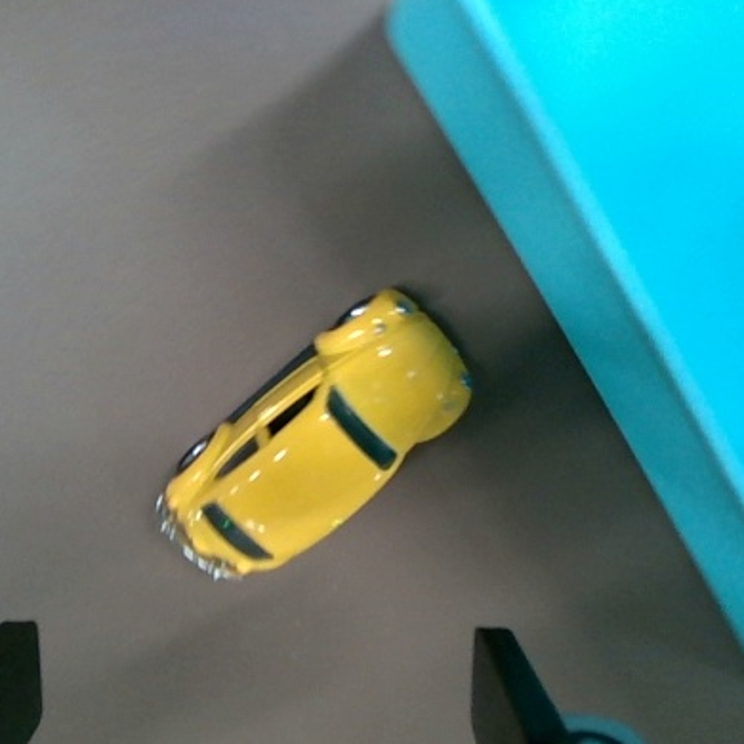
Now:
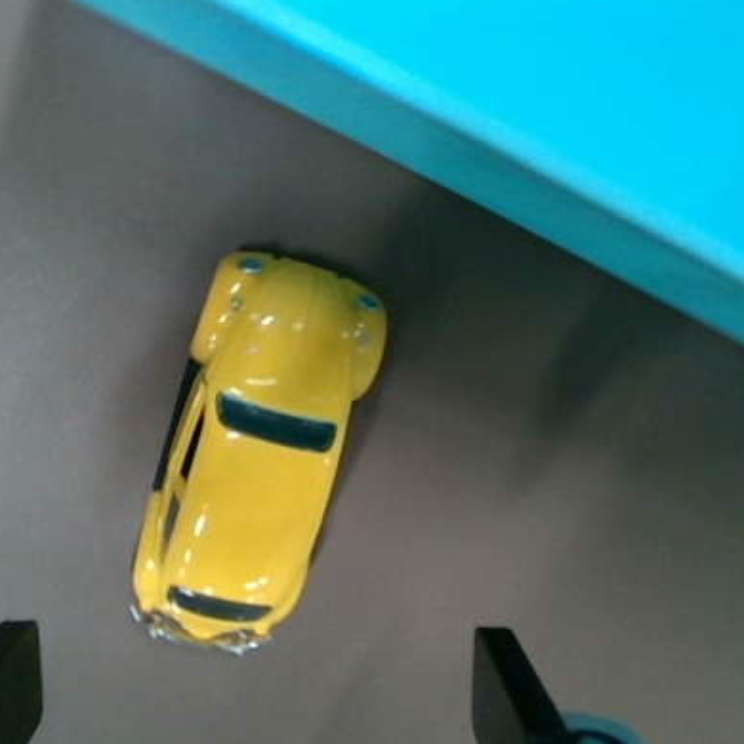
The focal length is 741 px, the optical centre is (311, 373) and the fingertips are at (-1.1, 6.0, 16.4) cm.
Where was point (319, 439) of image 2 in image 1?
[381, 458]
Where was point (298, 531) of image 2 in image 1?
[328, 513]
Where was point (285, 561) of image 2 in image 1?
[307, 528]
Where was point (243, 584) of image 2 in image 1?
[265, 529]
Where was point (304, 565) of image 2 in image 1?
[317, 538]
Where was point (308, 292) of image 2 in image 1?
[431, 351]
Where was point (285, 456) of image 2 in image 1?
[353, 456]
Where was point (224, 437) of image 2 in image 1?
[319, 419]
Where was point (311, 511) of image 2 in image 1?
[347, 504]
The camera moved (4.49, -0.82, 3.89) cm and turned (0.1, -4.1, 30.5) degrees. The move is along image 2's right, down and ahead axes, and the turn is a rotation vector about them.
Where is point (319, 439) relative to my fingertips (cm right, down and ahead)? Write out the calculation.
Match in image 1: (381, 458)
Lens distortion: small
With the camera's turn undone = (381, 458) rotated by (-0.1, 4.1, -30.5) degrees = (467, 398)
Disparity in x = 467 - 319 = 148 px
Pixels from centre = 467 - 311 = 156 px
Depth = (focal length * move right - pixels from centre * move ahead) / disparity = (741 * 4.49 - 156 * 3.89) / 148 = (3327.09 - 606.84) / 148 = 2720.25 / 148 = 18.4 cm
Right of the camera = (x - centre x) * depth / focal length = (319 - 311) * 18.4 / 741 = 0.2 cm
Down from the camera = (y - centre y) * depth / focal length = (439 - 373) * 18.4 / 741 = 1.6 cm
Offset = (right, down, depth) - fingertips = (0.2, 1.6, 18.4) - (-1.1, 6.0, 16.4) = (1.3, -4.4, 2.0) cm
If I closed now, would that point be between the fingertips? no
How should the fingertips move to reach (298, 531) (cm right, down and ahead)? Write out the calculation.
Match in image 1: (328, 513)
Lens distortion: small
With the camera's turn undone = (328, 513) rotated by (-0.1, 4.1, -30.5) degrees = (449, 473)
Disparity in x = 449 - 298 = 151 px
Pixels from centre = 449 - 311 = 138 px
Depth = (focal length * move right - pixels from centre * move ahead) / disparity = (741 * 4.49 - 138 * 3.89) / 151 = (3327.09 - 536.82) / 151 = 2790.27 / 151 = 18.5 cm
Right of the camera = (x - centre x) * depth / focal length = (298 - 311) * 18.5 / 741 = -0.3 cm
Down from the camera = (y - centre y) * depth / focal length = (531 - 373) * 18.5 / 741 = 3.9 cm
Offset = (right, down, depth) - fingertips = (-0.3, 3.9, 18.5) - (-1.1, 6.0, 16.4) = (0.8, -2.1, 2.1) cm
If I closed now, would that point be between the fingertips? no
